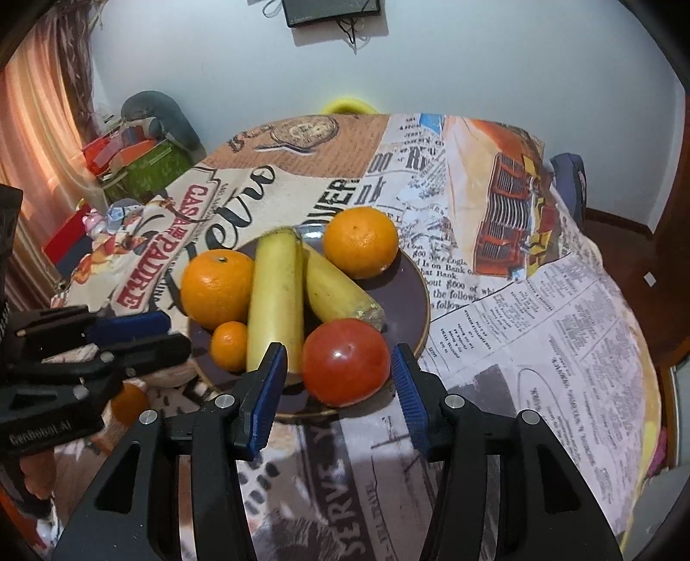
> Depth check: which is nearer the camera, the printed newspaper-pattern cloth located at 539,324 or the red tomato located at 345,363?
The red tomato.
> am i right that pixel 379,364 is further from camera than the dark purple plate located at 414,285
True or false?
False.
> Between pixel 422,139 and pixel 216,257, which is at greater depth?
Pixel 422,139.
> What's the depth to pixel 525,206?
Around 25.8 centimetres.
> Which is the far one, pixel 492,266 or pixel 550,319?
Pixel 492,266.
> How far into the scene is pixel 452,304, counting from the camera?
Around 19.4 centimetres.
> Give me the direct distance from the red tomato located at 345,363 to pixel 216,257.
Around 12.6 centimetres.
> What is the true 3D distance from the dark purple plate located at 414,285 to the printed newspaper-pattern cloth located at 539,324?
Around 11.0 centimetres.
